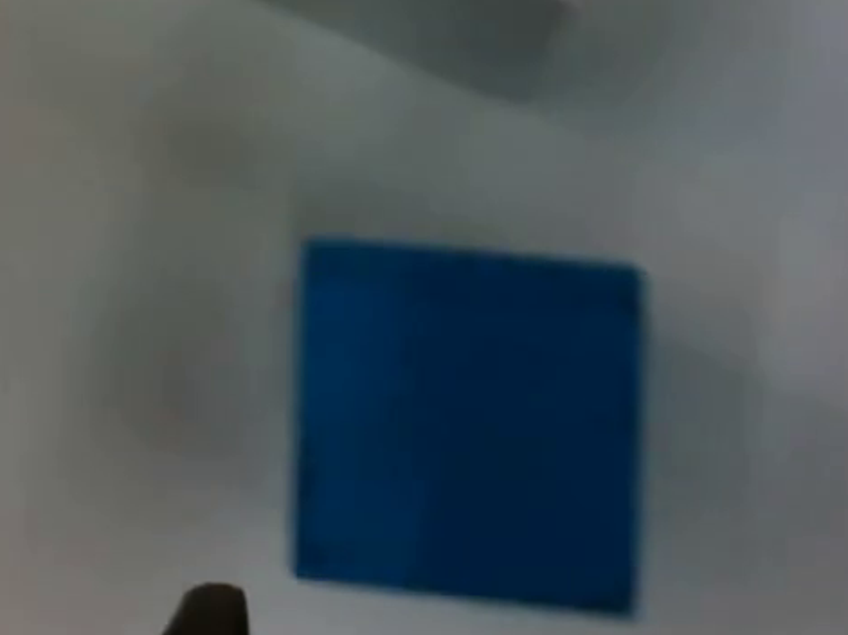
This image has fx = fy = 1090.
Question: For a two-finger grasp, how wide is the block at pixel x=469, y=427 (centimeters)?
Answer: Probably around 5.0 cm.

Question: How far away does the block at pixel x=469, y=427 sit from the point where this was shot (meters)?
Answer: About 0.162 m from the camera.

